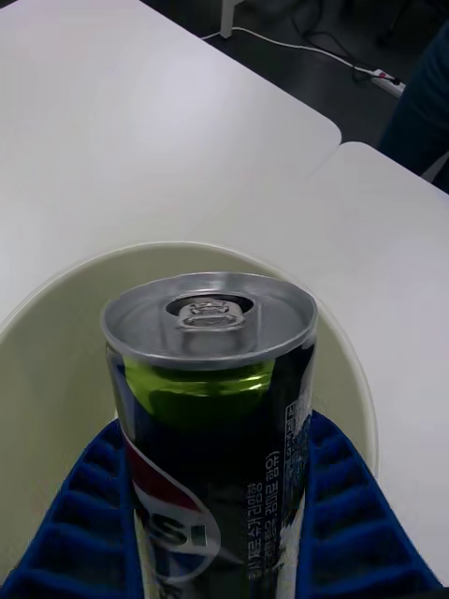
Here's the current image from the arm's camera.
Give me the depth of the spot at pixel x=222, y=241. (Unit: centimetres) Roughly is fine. 49
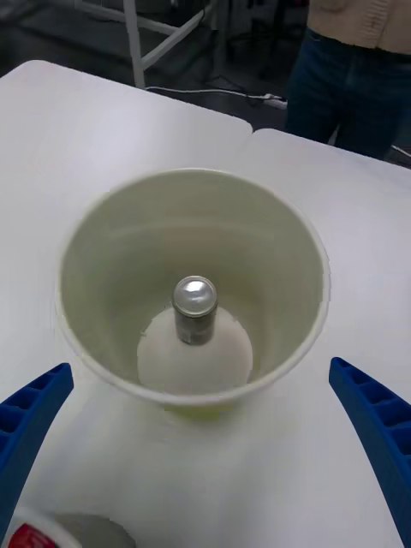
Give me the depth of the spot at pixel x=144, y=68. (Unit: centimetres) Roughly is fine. 205
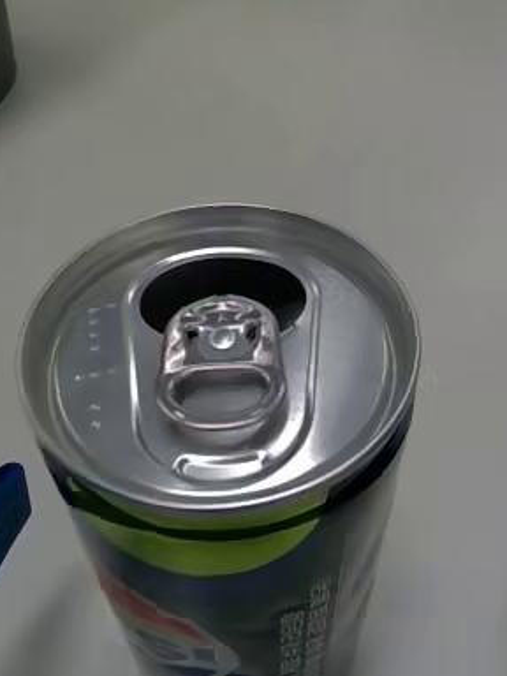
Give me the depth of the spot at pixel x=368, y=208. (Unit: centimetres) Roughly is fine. 28
